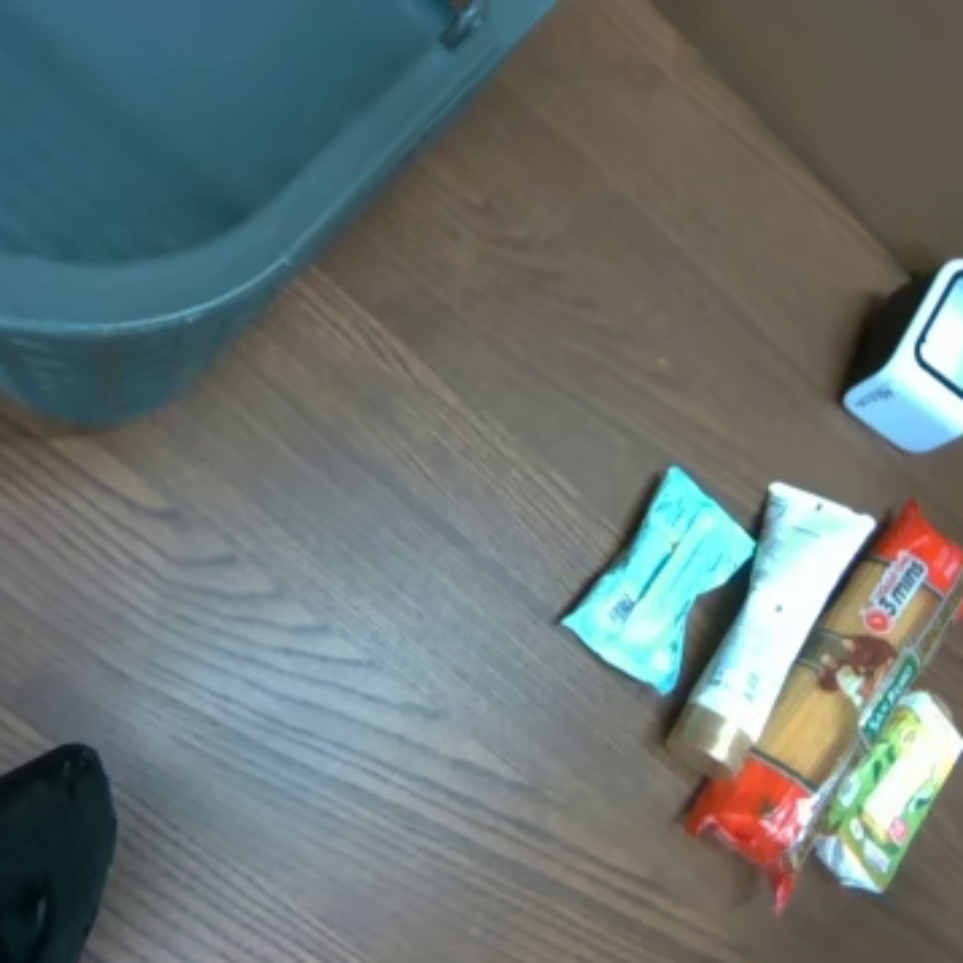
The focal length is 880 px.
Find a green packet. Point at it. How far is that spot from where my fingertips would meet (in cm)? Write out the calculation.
Where the fingertips would meet: at (550, 798), depth ≈ 9.5 cm
Green packet: at (888, 794), depth ≈ 58.7 cm
Forward = object depth − fingertip depth = 58.7 − 9.5 = 49.2 cm
Right of the fingertips ≈ 22.3 cm
Down from the fingertips ≈ 17.2 cm
Total distance = √(forward² + right² + down²) = √(49.2² + 22.3² + 17.2²) = 56.7 cm
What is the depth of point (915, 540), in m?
0.64
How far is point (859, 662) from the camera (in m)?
0.58
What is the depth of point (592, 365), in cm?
59.2
